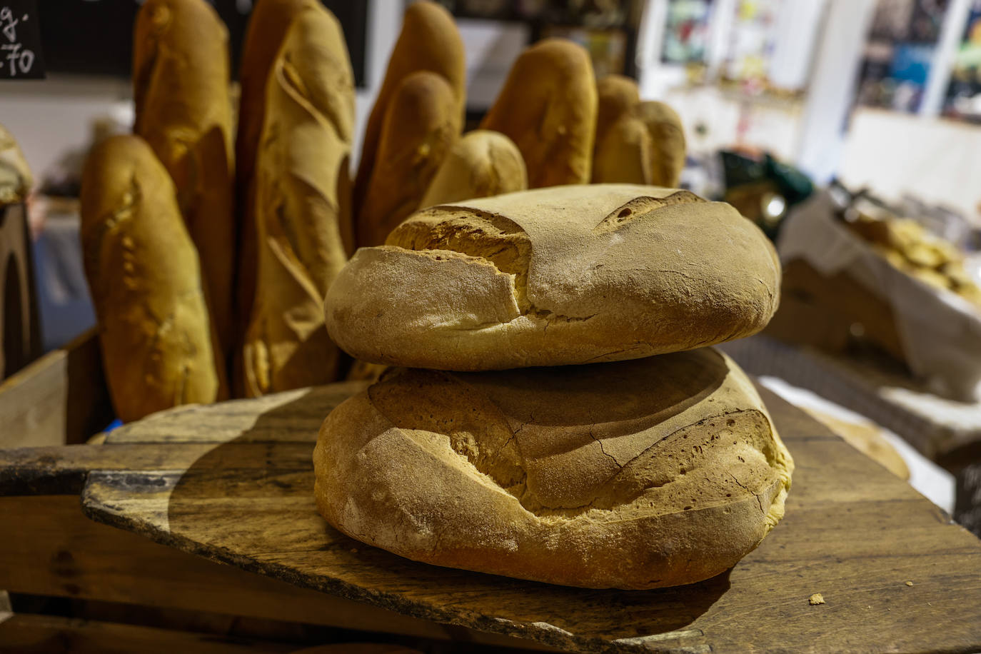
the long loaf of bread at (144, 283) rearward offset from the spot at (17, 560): 11cm.
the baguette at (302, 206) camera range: 75cm.
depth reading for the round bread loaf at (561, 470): 49cm.
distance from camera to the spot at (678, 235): 52cm.
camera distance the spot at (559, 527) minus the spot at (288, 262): -28cm.
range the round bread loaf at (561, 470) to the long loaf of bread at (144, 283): 43cm.
